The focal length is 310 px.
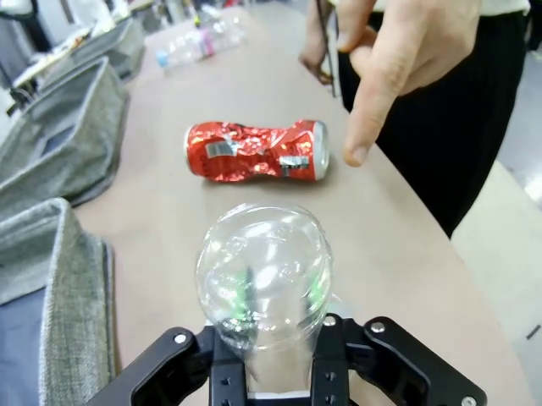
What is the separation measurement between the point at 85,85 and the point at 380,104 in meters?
0.545

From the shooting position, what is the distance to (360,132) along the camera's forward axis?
6.14 inches

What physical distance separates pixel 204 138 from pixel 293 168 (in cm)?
8.5

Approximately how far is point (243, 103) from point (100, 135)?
18.8cm

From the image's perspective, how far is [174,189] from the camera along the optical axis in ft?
1.009

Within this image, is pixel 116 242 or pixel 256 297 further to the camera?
pixel 116 242

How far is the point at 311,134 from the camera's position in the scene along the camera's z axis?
24.0cm

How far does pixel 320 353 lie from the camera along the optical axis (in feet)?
0.294

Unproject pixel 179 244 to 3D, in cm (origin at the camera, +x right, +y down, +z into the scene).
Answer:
(-7.7, 3.0, 26.0)

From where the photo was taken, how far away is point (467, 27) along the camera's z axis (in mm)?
132

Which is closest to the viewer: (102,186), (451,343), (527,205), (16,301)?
(451,343)

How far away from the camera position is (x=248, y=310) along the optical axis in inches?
3.59

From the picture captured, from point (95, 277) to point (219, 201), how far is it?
0.426 ft

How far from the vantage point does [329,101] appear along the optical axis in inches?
13.82

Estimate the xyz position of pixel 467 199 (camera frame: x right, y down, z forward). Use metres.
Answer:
(0.342, -0.020, 0.466)

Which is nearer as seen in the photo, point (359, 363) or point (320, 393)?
point (320, 393)

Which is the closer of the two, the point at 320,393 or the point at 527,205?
the point at 320,393

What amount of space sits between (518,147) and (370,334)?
189.7 cm

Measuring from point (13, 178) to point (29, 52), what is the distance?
514.0 centimetres

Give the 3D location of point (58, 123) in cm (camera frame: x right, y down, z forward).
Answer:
(-41.5, -17.2, 49.4)

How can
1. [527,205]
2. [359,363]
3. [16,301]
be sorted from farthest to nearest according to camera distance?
[527,205] → [16,301] → [359,363]

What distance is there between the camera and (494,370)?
0.461 ft

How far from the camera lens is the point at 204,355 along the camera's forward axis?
9.6 cm
